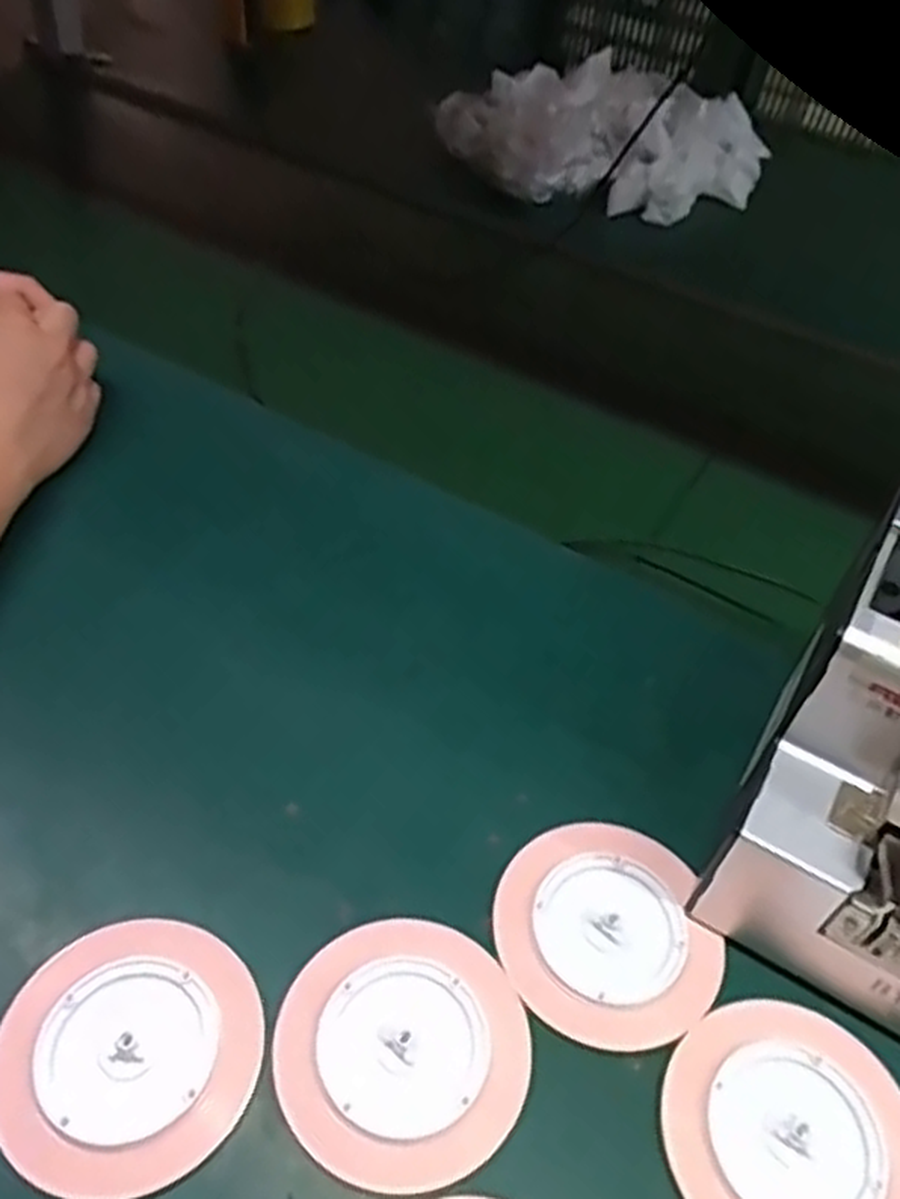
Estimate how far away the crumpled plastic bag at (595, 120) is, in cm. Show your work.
Endpoints: (439, 103), (767, 160)
True size ≈ 35.5 cm
Apparent size = √((767 − 439)² + (160 − 103)²) = 333 px
Focal length ≈ 920 px
Distance = focal length × true size ÷ apparent size = 920 × 35.5 ÷ 333 = 98.1 cm
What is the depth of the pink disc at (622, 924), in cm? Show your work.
Endpoints: (492, 937), (722, 937)
True size ≈ 10.3 cm
Apparent size = 722 − 492 = 230 px
Distance = focal length × true size ÷ apparent size = 920 × 10.3 ÷ 230 = 41.2 cm
